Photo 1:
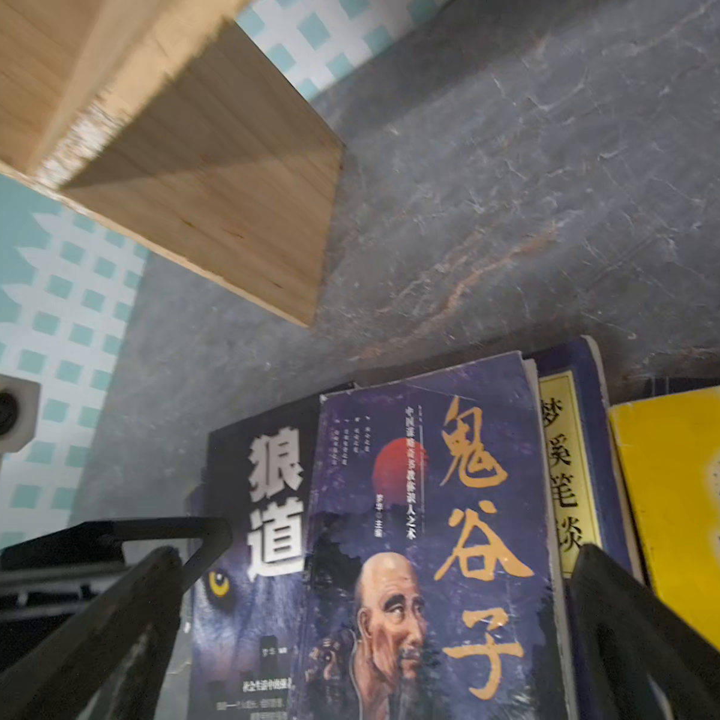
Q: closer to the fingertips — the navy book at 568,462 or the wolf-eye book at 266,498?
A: the navy book
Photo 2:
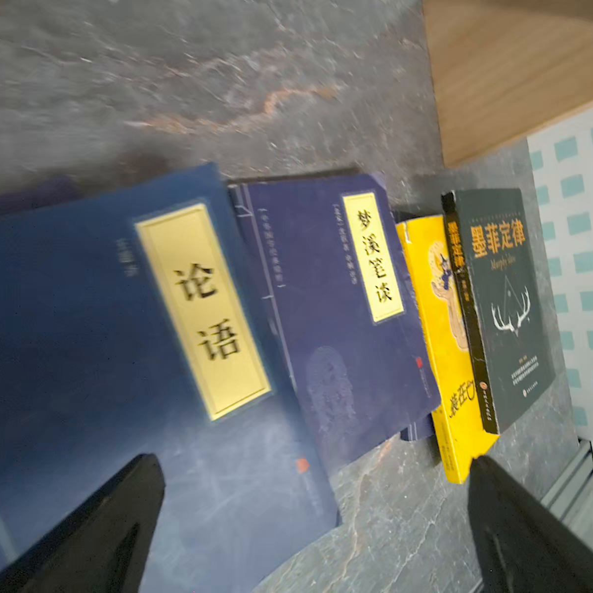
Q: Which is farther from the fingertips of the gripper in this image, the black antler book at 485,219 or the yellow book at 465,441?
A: the black antler book
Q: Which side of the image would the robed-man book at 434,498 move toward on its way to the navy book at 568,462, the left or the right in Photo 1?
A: right
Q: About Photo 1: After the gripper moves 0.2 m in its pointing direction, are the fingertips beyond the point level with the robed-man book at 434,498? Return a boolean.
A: true
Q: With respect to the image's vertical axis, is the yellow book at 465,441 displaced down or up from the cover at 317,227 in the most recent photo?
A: down
